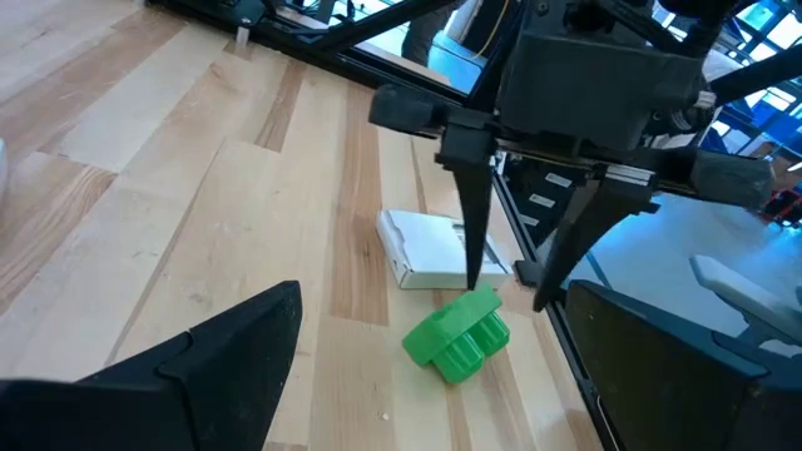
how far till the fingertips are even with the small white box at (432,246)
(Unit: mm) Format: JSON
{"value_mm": 176}

